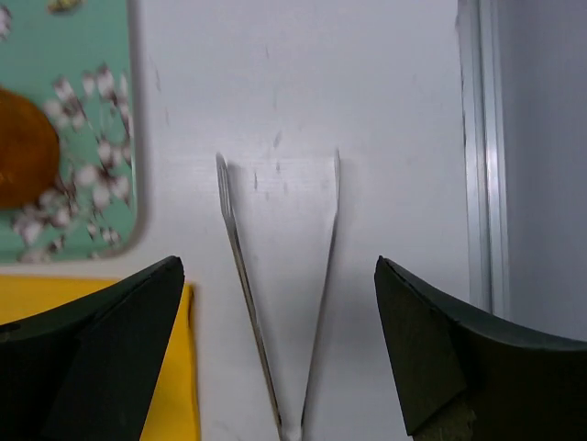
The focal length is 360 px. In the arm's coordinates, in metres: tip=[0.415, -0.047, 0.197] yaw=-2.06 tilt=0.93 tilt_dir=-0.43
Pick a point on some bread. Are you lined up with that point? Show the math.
Bread: at (29, 140)
Where the gripper would land if lowered straight down: (302, 252)
Error right in the image ≈ -0.233 m
Error up in the image ≈ 0.093 m
Image right, in the arm's axes = (cos(yaw), sin(yaw)) = (cos(-2.06), sin(-2.06)) = (-0.470, -0.883)
Image up, in the arm's axes = (-sin(yaw), cos(yaw)) = (0.883, -0.470)
Move = error right × image right + error up × image up = -0.233 × (-0.470, -0.883) + 0.093 × (0.883, -0.470) = (0.192, 0.162) m
New position = tip + move = (0.415, -0.047) + (0.192, 0.162) = (0.607, 0.115) m
Distance to move = √(0.192² + 0.162²) = 0.251 m
Lined up (within 0.02 m)? 0.251 ≥ 0.02, so no
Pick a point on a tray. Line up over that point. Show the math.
Tray: at (64, 48)
Where the gripper would land if lowered straight down: (302, 252)
Error right in the image ≈ -0.226 m
Error up in the image ≈ 0.189 m
Image right, in the arm's axes = (cos(yaw), sin(yaw)) = (cos(-2.06), sin(-2.06)) = (-0.470, -0.883)
Image up, in the arm's axes = (-sin(yaw), cos(yaw)) = (0.883, -0.470)
Move = error right × image right + error up × image up = -0.226 × (-0.470, -0.883) + 0.189 × (0.883, -0.470) = (0.273, 0.111) m
New position = tip + move = (0.415, -0.047) + (0.273, 0.111) = (0.688, 0.064) m
Distance to move = √(0.273² + 0.111²) = 0.295 m
Lined up to begin with (within 0.02 m)? 0.295 ≥ 0.02, so no
